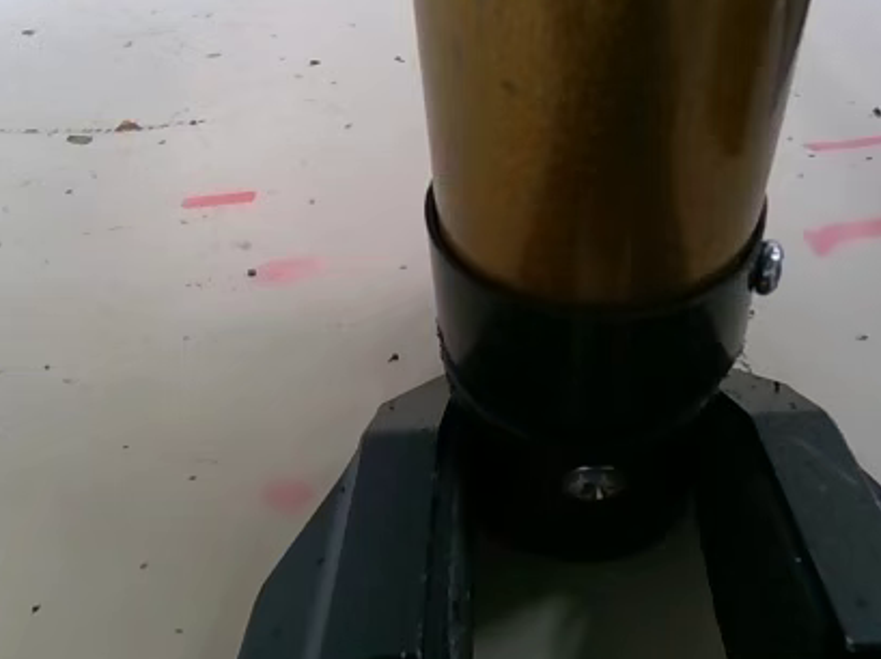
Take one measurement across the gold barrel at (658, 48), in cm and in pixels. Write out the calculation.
True span ≈ 2.6 cm
Endpoints: (421, 48), (793, 48)
Span in pixels = 793 - 421 = 372 px
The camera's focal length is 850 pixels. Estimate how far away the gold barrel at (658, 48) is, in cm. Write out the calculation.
Distance = focal length · true span / span in pixels = 850 · 2.6 / 372 = 5.9 cm
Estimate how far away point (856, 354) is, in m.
0.113
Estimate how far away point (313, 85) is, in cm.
15.2
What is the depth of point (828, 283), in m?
0.121
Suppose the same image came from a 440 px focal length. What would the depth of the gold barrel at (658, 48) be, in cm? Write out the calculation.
Distance = focal length · true span / span in pixels = 440 · 2.6 / 372 = 3.1 cm
